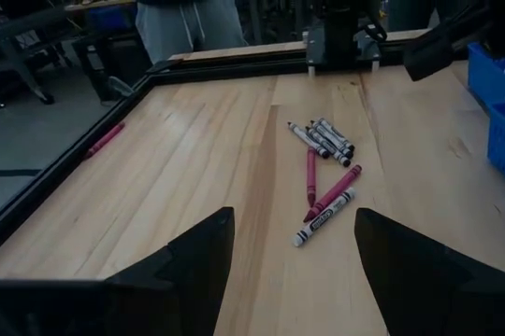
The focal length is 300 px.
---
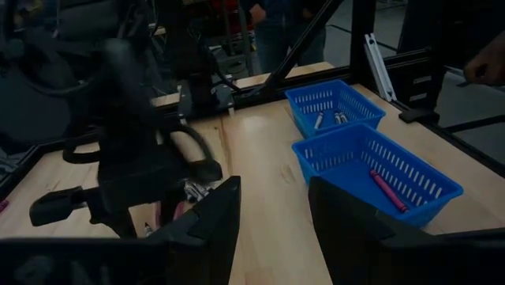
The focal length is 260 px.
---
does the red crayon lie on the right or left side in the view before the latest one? right
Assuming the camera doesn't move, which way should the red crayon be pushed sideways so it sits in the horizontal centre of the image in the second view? left
